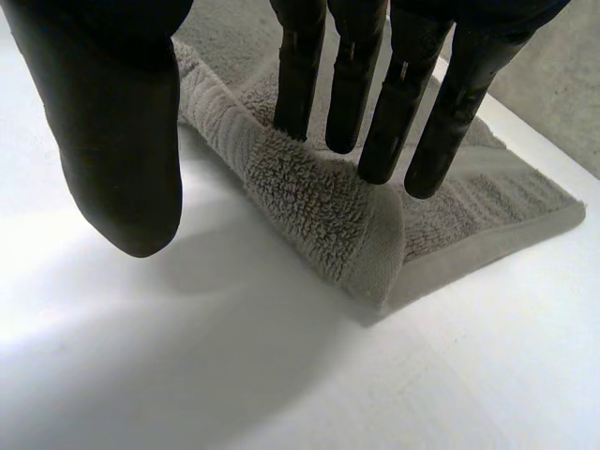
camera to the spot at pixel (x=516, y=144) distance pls 49.6 centimeters
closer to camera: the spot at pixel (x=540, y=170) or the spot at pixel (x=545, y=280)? The spot at pixel (x=545, y=280)
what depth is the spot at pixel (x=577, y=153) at 54.6 centimeters
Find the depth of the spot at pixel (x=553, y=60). 54.4 centimeters
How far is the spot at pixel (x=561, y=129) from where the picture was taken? 55.5 centimeters
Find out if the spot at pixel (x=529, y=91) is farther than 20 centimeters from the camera Yep
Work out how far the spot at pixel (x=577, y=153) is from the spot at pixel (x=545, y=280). 35.7 centimeters
